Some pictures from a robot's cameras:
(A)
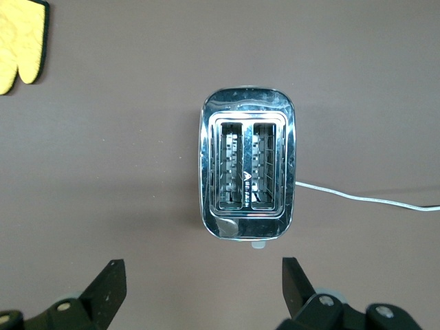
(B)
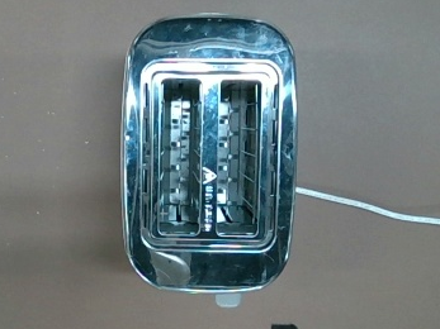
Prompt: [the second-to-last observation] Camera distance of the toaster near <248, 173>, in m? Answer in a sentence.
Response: The z-distance from the camera to the toaster near <248, 173> is 0.422 m.

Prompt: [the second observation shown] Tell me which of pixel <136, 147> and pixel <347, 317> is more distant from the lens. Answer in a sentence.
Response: When pixel <136, 147> and pixel <347, 317> are compared by camera distance, the farther is pixel <347, 317>.

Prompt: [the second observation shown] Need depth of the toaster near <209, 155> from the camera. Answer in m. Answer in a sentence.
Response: By my estimate, the toaster near <209, 155> is 0.432 m from the camera.

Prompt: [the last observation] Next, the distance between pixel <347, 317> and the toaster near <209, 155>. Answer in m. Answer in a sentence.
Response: The distance of pixel <347, 317> from the toaster near <209, 155> is about 0.343 m.

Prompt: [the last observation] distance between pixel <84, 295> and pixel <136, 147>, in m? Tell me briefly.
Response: The straight-line distance between pixel <84, 295> and pixel <136, 147> is 0.283 m.

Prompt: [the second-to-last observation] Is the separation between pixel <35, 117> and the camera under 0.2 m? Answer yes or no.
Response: no

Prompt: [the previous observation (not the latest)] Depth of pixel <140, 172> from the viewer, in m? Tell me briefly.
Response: In camera coordinates, pixel <140, 172> has a depth of 0.612 m.

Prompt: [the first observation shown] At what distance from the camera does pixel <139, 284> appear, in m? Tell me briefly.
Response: Along the camera's viewing axis, pixel <139, 284> is 0.633 m out.

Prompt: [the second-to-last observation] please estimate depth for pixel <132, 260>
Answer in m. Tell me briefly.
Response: The distance from the camera to pixel <132, 260> is 0.629 m.

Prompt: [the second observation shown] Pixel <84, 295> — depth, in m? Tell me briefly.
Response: The distance between the lens and pixel <84, 295> is 0.616 m.

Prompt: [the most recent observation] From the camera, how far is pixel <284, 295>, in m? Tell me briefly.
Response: Measured from the camera, pixel <284, 295> is 0.641 m away.

